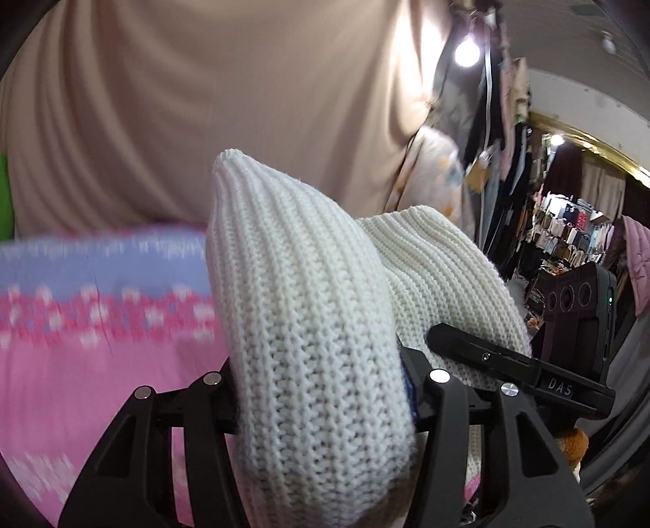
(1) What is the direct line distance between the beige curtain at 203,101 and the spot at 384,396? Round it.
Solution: 55 cm
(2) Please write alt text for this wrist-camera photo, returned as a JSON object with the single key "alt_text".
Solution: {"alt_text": "A black gripper at a white ribbed knit item, with beige and patterned pink fabric behind and hanging clothes to the right."}
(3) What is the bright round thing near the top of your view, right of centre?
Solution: It is a lit light bulb.
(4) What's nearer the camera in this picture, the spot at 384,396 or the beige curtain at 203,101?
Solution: the spot at 384,396
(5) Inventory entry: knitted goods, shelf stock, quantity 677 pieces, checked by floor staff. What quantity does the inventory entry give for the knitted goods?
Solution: 677 pieces
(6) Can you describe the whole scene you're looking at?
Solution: Black gripper jaws are around a white, chunky ribbed knit item in what looks like a clothing or textile shop. Behind it are a smooth beige fabric and a pink and blue patterned cloth. On the right, garments hang near a lit bulb and a gold-framed mirror.
